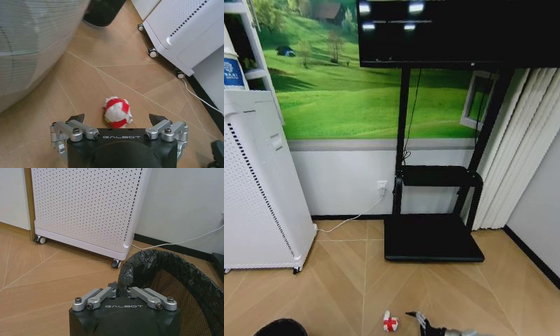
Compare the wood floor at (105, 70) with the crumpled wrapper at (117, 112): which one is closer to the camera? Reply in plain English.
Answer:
It looks like the crumpled wrapper is nearer.
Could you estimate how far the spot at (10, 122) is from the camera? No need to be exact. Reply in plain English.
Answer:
0.19 m, roughly.
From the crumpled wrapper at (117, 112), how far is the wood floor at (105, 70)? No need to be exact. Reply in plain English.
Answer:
About 0.20 m.
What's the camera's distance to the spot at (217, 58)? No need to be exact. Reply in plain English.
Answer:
Around 1.01 m.
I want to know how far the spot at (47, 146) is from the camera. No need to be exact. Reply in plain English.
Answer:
I'd estimate 0.20 m.
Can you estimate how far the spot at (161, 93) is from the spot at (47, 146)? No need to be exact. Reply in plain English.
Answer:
Roughly 0.52 m in a straight line.
